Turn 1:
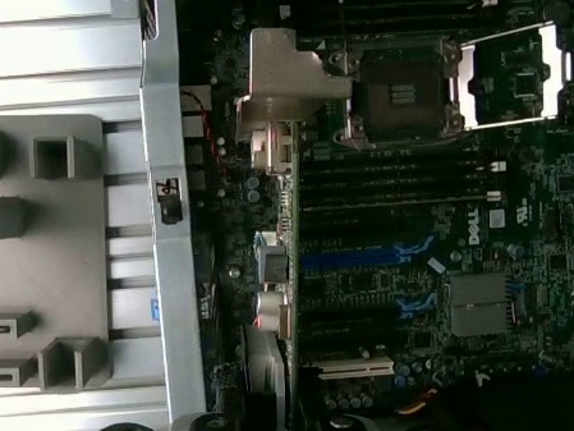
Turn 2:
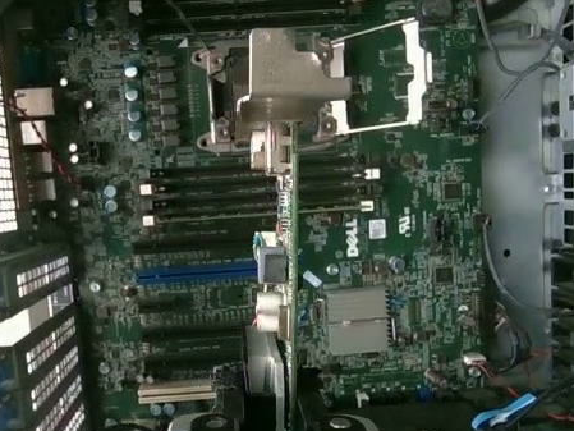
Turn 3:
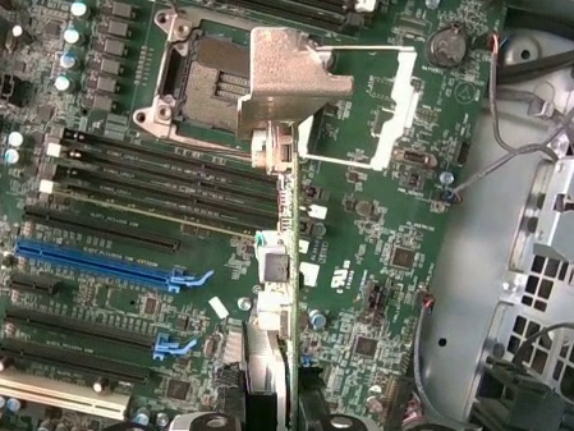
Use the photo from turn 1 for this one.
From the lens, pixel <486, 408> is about thirty-four centimetres away.
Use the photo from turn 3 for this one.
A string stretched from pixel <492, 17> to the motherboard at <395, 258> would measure fifteen centimetres.
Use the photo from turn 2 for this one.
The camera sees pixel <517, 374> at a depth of thirty-seven centimetres.
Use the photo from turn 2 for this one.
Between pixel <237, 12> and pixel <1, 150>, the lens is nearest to pixel <1, 150>.
